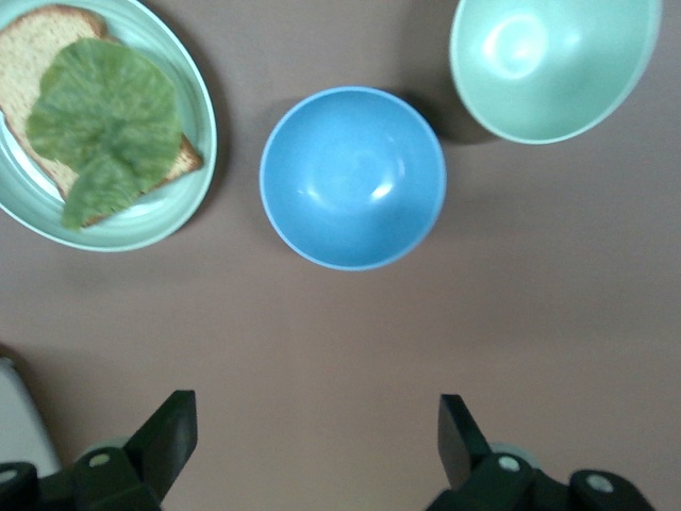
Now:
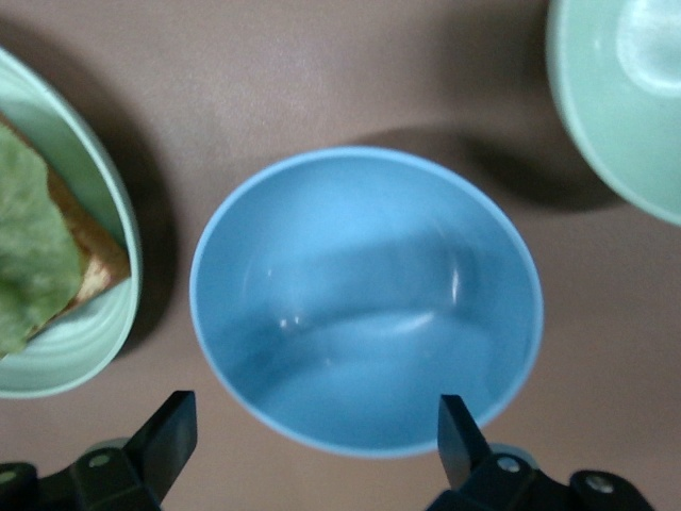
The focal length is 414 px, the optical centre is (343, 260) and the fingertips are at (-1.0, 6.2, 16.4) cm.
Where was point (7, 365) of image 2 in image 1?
[94, 233]
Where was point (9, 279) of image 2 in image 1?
[126, 159]
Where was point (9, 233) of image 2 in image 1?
[135, 128]
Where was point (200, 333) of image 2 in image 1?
[264, 191]
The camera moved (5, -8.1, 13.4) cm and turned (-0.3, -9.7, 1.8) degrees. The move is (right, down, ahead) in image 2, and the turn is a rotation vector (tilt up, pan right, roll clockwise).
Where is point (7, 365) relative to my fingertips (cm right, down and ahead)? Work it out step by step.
In image 1: (94, 233)
Lens distortion: small
Corrected for the turn = (94, 233) rotated by (0.3, 9.7, -1.8) degrees = (181, 239)
Shift in x = 181 − 7 = 174 px
Pixels from centre = 181 − 343 = -162 px
Depth = (focal length × move right − pixels from centre × move ahead) / shift = (414 × 5 − (-162) × 13.4) / 174 = (2070 − (-2170.8)) / 174 = 4240.8 / 174 = 24.4 cm
Right of the camera ≈ -20.0 cm
Down from the camera ≈ 6.3 cm
From the fingertips = (right, down, depth) − fingertips = (-20.0, 6.3, 24.4) − (-1.0, 6.2, 16.4) = (-19.0, 0.1, 8.0) cm
Would closing now pinch that exact spot? no
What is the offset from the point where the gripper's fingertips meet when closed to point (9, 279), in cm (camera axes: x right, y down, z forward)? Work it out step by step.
In image 1: (126, 159)
Lens distortion: small
Corrected for the turn = (126, 159) rotated by (0.3, 9.7, -1.8) degrees = (206, 169)
Shift in x = 206 − 9 = 197 px
Pixels from centre = 206 − 343 = -137 px
Depth = (focal length × move right − pixels from centre × move ahead) / shift = (414 × 5 − (-137) × 13.4) / 197 = (2070 − (-1835.8)) / 197 = 3905.8 / 197 = 19.8 cm
Right of the camera ≈ -16.2 cm
Down from the camera ≈ 0.9 cm
From the fingertips = (right, down, depth) − fingertips = (-16.2, 0.9, 19.8) − (-1.0, 6.2, 16.4) = (-15.2, -5.3, 3.4) cm
Would closing now pinch that exact spot? no
